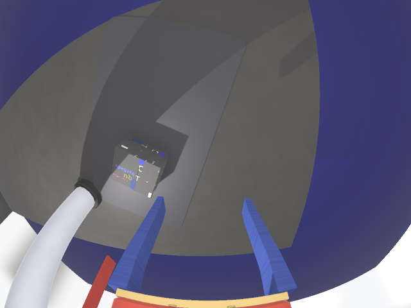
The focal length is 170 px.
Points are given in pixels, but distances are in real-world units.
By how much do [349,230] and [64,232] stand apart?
7.813ft

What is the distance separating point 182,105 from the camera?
0.883ft

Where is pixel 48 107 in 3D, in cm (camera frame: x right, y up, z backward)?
(-40.4, 11.9, -28.3)

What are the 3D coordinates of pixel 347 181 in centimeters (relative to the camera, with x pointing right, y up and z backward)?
(118.3, -23.3, -103.6)

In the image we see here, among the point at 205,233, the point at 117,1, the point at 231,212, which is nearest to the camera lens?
the point at 231,212

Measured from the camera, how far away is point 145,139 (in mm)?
300

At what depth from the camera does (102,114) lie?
283 millimetres

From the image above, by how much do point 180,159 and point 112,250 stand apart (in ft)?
7.277

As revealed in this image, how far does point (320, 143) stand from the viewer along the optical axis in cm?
92.5

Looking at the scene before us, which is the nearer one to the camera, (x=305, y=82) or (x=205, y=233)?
(x=305, y=82)

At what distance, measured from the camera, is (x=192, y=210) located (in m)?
0.373

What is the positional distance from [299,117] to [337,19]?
1.044m

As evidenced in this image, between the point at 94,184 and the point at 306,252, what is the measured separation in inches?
83.26

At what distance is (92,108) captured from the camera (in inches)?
10.98

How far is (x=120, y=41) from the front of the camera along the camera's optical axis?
0.726ft

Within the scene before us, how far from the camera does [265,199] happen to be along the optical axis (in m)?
0.346

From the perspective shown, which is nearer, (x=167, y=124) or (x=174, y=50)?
(x=174, y=50)

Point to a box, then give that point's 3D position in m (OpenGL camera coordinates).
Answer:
[138, 166], at (-0.113, -0.021, -0.267)
